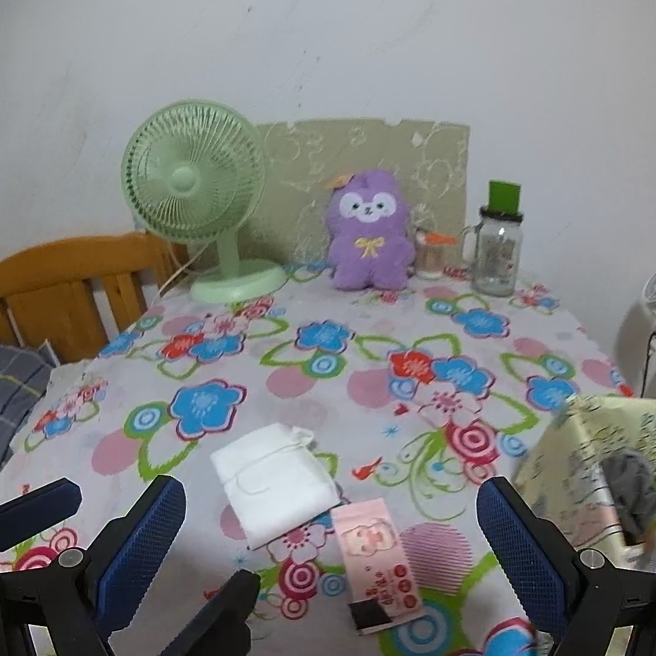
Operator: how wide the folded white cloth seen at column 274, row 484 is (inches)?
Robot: 2.9 inches
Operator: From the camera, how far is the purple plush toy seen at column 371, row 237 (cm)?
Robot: 53.9 centimeters
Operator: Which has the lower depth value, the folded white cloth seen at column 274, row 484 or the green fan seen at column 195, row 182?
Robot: the folded white cloth
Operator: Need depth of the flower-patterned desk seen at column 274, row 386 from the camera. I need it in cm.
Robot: 37.8 centimeters
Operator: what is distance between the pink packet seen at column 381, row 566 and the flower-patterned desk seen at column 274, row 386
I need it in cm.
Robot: 22.1 centimeters
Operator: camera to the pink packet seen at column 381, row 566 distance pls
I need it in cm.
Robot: 20.8 centimeters
